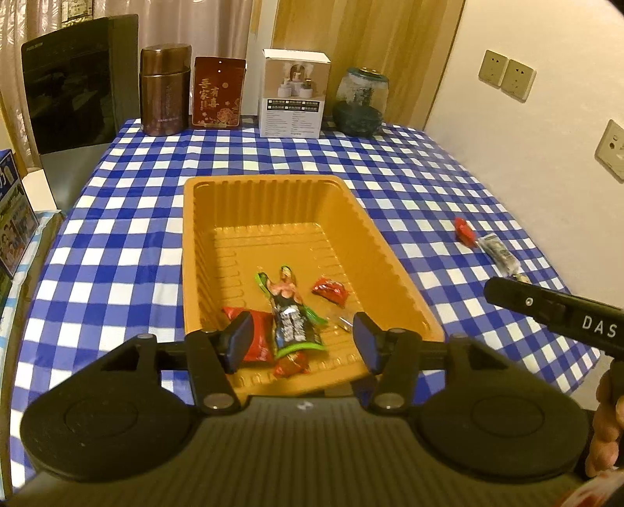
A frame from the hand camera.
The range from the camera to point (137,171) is 44 cm.
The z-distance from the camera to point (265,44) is 63 cm.
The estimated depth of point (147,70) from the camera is 44 cm.
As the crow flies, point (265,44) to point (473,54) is 57 cm.
